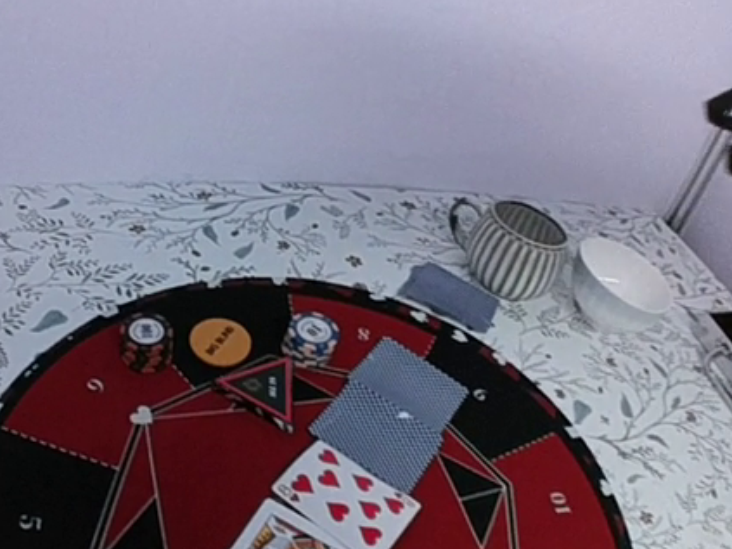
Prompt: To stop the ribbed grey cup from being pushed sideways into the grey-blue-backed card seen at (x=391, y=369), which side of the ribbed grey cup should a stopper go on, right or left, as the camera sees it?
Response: left

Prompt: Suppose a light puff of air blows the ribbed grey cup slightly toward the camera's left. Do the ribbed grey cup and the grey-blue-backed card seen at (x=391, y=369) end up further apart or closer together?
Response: closer together

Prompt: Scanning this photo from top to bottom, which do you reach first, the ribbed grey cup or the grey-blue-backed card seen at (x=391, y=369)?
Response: the ribbed grey cup

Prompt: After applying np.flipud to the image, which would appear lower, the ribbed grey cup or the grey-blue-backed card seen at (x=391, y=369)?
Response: the ribbed grey cup

